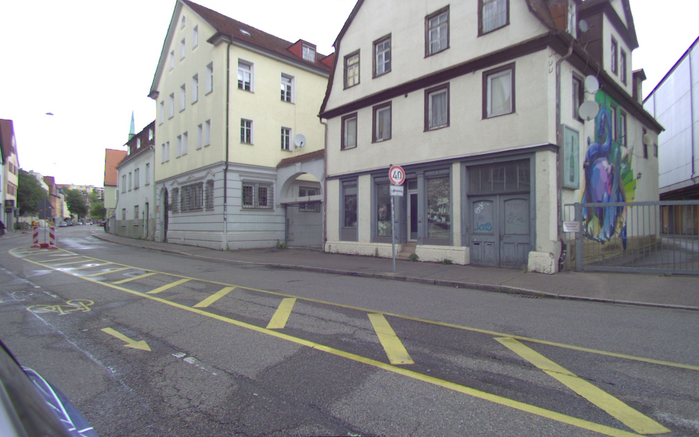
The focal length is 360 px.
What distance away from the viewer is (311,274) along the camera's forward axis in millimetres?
11512

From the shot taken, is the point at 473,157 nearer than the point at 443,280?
No

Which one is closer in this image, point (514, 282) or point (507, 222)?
point (514, 282)

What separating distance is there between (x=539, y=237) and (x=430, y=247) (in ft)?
12.3

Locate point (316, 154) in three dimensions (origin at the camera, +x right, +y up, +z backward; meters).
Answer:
(-1.39, 3.14, -18.69)

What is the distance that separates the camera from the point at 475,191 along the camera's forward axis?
13.1 m

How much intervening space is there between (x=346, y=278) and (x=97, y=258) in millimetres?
12202

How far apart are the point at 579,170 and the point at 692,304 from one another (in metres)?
5.81

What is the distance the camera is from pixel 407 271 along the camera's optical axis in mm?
11031

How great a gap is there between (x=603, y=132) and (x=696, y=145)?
1031 inches

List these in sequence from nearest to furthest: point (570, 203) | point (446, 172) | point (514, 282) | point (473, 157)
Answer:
point (514, 282)
point (570, 203)
point (473, 157)
point (446, 172)

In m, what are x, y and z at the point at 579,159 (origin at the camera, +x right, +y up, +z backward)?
(7.54, 1.81, -11.62)

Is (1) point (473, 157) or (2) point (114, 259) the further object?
(2) point (114, 259)

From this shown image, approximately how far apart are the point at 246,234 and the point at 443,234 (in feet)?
36.3

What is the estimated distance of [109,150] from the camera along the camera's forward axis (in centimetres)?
5832

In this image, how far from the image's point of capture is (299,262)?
1379cm

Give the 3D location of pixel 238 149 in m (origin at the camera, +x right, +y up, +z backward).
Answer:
(-5.65, 3.53, -19.45)

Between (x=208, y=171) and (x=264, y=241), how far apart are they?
4.98 metres

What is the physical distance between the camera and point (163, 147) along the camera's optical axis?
1039 inches

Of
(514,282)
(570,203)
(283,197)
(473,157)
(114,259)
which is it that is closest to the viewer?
(514,282)

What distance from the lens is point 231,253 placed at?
18.3m

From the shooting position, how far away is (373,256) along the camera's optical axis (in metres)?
15.2

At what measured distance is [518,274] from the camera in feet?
34.0
